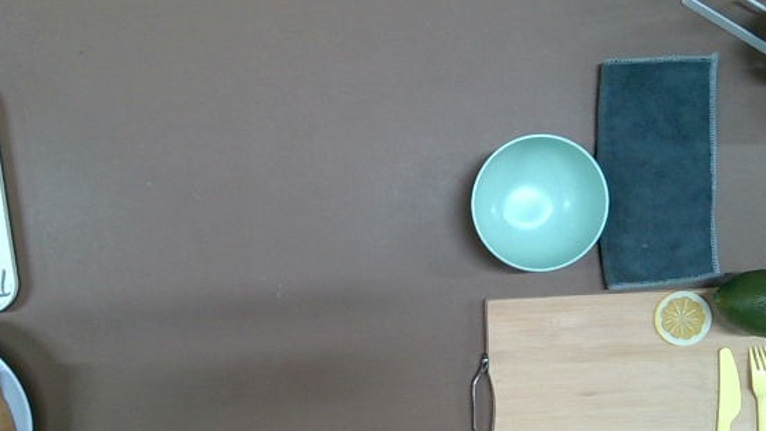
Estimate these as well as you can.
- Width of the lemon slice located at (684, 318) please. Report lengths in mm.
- 59 mm.
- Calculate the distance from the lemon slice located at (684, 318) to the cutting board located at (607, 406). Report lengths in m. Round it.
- 0.12 m.
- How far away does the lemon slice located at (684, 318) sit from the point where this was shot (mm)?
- 563 mm.
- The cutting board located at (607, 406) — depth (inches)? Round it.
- 23 in.
